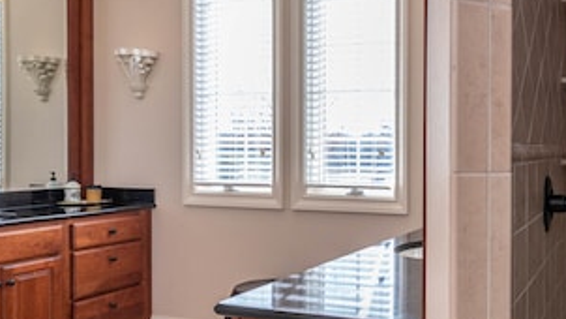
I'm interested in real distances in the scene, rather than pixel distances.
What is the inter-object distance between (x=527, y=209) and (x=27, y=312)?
2.79 metres

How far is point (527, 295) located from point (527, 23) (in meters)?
0.63

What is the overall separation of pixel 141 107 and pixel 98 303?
1.23 meters

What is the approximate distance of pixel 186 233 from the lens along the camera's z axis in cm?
390

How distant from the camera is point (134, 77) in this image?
4023 millimetres

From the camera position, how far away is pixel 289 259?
11.6ft

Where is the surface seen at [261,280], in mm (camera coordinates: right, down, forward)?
(-104, 683, 3395)

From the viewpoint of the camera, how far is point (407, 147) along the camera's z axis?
311 centimetres

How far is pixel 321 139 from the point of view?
3.39 metres

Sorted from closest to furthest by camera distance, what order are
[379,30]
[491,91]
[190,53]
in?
1. [491,91]
2. [379,30]
3. [190,53]

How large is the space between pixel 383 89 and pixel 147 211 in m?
1.75

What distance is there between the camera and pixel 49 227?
135 inches

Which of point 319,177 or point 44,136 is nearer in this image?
point 319,177

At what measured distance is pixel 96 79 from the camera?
4.23 metres

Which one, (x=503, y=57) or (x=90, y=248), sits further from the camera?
(x=90, y=248)

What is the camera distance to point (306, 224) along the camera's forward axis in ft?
11.4

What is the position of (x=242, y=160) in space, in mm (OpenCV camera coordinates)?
(-221, 8, 3684)

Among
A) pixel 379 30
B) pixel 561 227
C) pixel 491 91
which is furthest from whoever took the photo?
pixel 379 30

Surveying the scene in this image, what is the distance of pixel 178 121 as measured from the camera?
3.92m

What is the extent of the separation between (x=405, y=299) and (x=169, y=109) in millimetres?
2901

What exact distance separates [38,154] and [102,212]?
2.14 ft

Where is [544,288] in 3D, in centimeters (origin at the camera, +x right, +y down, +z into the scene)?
(75, 37, 157)

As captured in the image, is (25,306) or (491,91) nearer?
(491,91)
